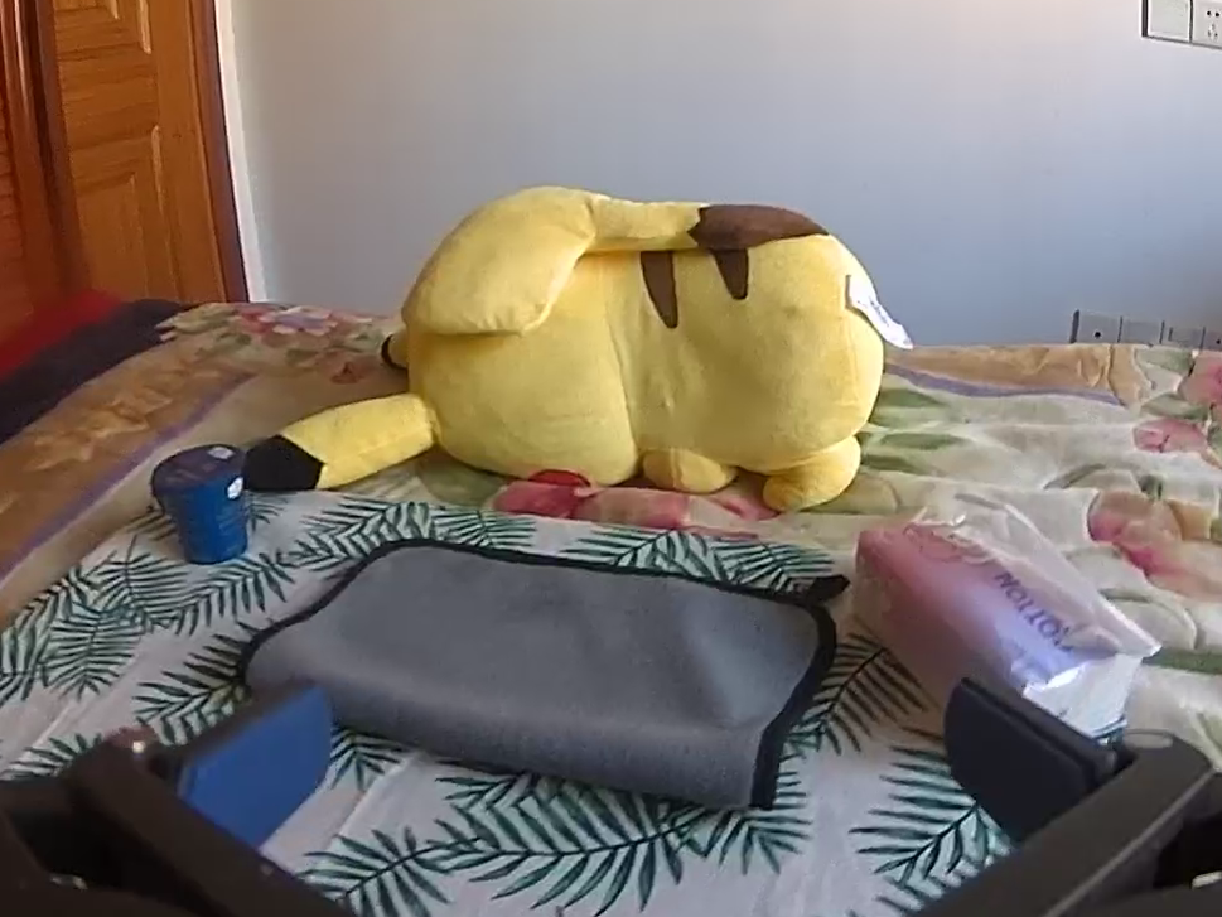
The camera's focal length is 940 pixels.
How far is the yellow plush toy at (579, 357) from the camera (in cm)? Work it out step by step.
Physical size ≈ 21.4 cm
Endpoints: (575, 472), (585, 192)
Size in pixels = √((585 - 575)² + (472 - 192)²) = 280 px
Distance from the camera = focal length · physical size / size in pixels = 940 · 21.4 / 280 = 71.8 cm
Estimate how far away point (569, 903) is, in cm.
34.9
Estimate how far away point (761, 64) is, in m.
1.502
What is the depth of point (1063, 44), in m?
1.336
